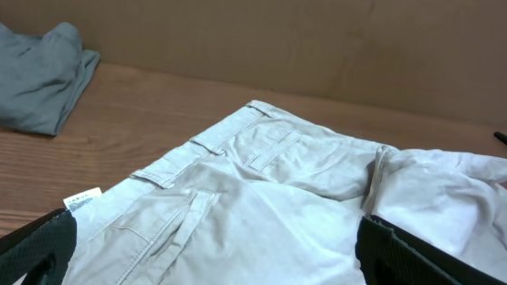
Operator: Suppose the left side of the image were blacked out. Would the small white tag at pixel (76, 201) be hidden?
Robot: Yes.
Operator: Sweeping your eyes across from the left edge, would the small white tag at pixel (76, 201) be seen after or before the midpoint?
Robot: Before.
Operator: Would the waistband at pixel (96, 215) get closer to the centre if the camera's view shifted right?
Robot: No.
Operator: Is the waistband at pixel (96, 215) in the direction the gripper goes when it moves right in the camera image?
Robot: No.
